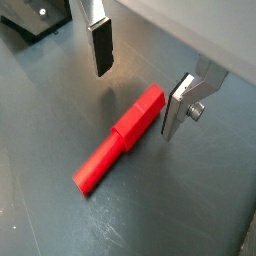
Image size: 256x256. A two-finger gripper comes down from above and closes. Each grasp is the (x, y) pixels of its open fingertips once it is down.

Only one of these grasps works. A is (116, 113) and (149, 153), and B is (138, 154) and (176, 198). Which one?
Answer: A

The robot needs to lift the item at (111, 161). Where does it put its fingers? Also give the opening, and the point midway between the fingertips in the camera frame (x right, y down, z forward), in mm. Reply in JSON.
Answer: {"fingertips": [[109, 122], [140, 159]], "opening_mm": 41, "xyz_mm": [-1, 8, 145]}

